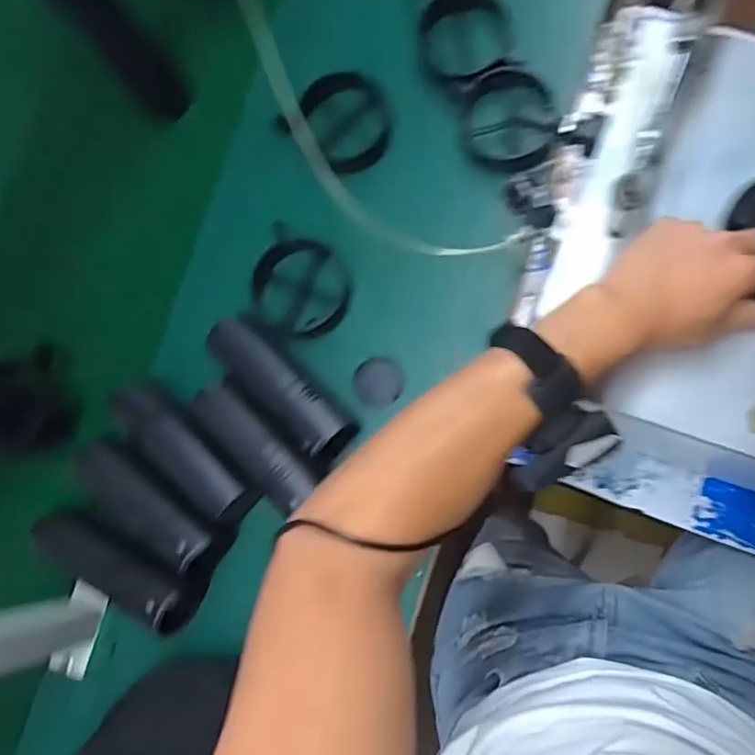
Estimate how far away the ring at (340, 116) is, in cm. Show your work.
Opposite edges: (327, 73), (374, 167)
True span ≈ 11.0 cm
Span in the image = sqrt((374 - 327)^2 + (167 - 73)^2) = 105 px
Focal length ≈ 570 px
Depth = focal length * true span / span in the image = 570 * 11.0 / 105 = 59.7 cm
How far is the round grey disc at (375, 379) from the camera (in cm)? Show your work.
Opposite edges: (378, 356), (378, 410)
True span ≈ 5.6 cm
Span in the image = 410 - 356 = 54 px
Depth = focal length * true span / span in the image = 570 * 5.6 / 54 = 59.1 cm
